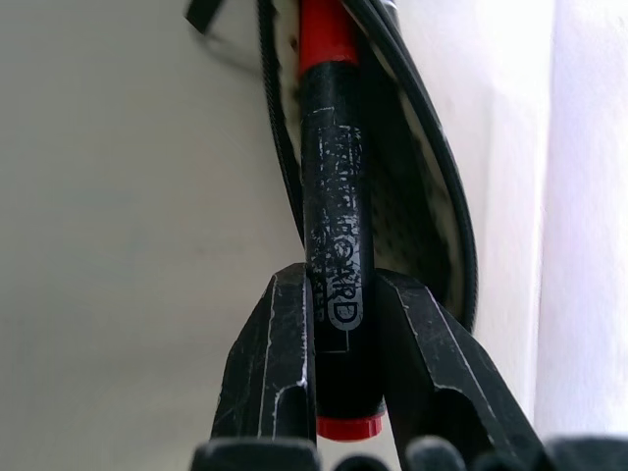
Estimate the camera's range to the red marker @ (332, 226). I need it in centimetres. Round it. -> 9 cm
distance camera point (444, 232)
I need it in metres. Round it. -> 0.11 m
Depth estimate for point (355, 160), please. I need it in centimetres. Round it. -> 10 cm
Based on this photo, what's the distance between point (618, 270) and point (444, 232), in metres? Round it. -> 0.30 m
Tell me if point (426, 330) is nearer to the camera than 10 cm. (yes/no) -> yes
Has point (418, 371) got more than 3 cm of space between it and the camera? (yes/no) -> yes
